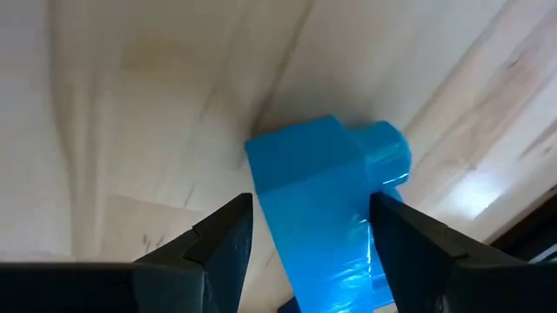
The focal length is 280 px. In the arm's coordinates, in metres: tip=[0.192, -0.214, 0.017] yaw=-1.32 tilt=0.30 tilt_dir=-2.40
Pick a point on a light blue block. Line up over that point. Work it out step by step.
Light blue block: at (326, 204)
Going straight down, the gripper lands at: (311, 206)
Gap right in the image ≈ 0.003 m
Gap up in the image ≈ 0.008 m
Image right, in the arm's axes = (cos(yaw), sin(yaw)) = (cos(-1.32), sin(-1.32)) = (0.248, -0.969)
Image up, in the arm's axes = (-sin(yaw), cos(yaw)) = (0.969, 0.248)
Move = gap right × image right + gap up × image up = 0.003 × (0.248, -0.969) + 0.008 × (0.969, 0.248) = (0.008, -0.001) m
Target = tip + move = (0.192, -0.214) + (0.008, -0.001) = (0.200, -0.215) m
Length of the move = √(0.008² + (-0.001)²) = 0.008 m
Lined up before the move (within 0.02 m)? 0.008 < 0.02, so yes
